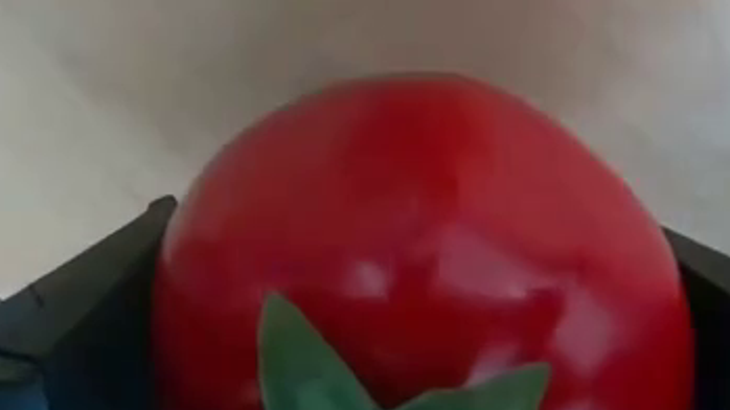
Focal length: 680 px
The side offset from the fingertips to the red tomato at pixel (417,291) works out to 0.5 cm to the left.
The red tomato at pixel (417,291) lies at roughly 6.6 cm from the camera.
